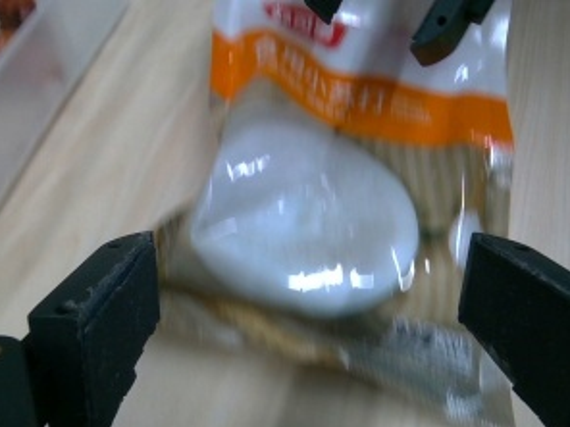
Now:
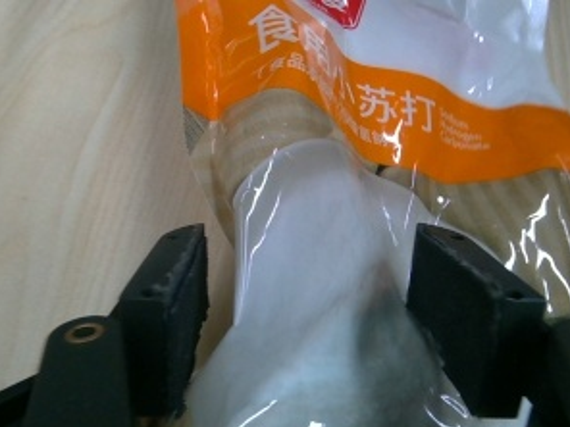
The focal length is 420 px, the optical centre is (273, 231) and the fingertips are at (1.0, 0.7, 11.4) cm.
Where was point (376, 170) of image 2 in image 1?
[334, 132]
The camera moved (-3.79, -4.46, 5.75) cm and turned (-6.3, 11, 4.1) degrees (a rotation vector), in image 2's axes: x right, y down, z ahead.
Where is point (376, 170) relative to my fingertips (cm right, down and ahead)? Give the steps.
In image 1: (334, 132)
Lens distortion: small
Without the rotation = (334, 132) rotated by (6.3, -11, -4.1) degrees = (244, 81)
Disparity in x = 244 - 376 = -132 px
Pixels from centre = 244 - 273 = -29 px
Depth = (focal length * move right - pixels from centre * move ahead) / disparity = (420 * (-3.79) - (-29) * 5.75) / (-132) = (-1591.8 - (-166.75)) / (-132) = -1425.05 / (-132) = 10.8 cm
Right of the camera = (x - centre x) * depth / focal length = (376 - 273) * 10.8 / 420 = 2.6 cm
Down from the camera = (y - centre y) * depth / focal length = (170 - 231) * 10.8 / 420 = -1.6 cm
Offset = (right, down, depth) - fingertips = (2.6, -1.6, 10.8) - (1.0, 0.7, 11.4) = (1.6, -2.3, -0.6) cm
If I closed now, would that point be between the fingertips? no
